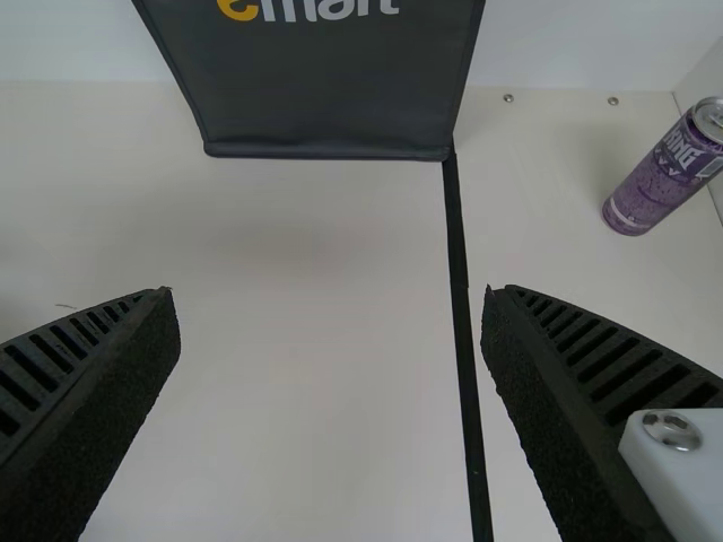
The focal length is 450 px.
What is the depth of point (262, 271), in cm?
47.6
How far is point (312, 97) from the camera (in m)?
0.47
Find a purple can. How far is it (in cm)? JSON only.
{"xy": [686, 158], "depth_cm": 38.7}
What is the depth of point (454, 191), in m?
0.52
